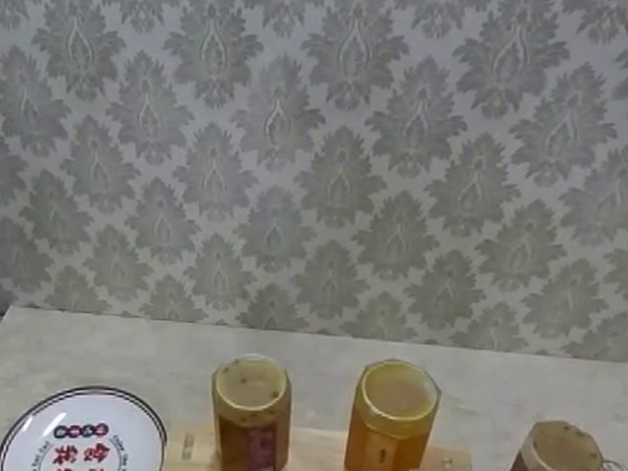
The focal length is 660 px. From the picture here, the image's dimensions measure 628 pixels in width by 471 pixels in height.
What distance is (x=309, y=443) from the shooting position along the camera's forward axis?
657 mm

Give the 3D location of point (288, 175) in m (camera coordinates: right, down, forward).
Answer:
(-0.030, -0.067, 0.752)

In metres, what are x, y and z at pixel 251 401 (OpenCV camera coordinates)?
(-0.053, 0.139, 0.544)

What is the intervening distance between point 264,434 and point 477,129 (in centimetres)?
37.5

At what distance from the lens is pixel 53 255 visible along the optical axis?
848 mm

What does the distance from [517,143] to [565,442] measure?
0.980ft

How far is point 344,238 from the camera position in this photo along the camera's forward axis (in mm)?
805

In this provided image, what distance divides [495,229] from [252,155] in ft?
0.944

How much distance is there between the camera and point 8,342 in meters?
0.861

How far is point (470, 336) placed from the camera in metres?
0.903

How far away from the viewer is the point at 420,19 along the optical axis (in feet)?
2.087

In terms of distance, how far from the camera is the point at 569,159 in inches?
28.59

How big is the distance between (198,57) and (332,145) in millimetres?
171

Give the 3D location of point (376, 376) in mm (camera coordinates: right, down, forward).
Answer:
(52, 120, 572)

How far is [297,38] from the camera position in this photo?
2.135ft

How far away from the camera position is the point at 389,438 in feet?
1.829
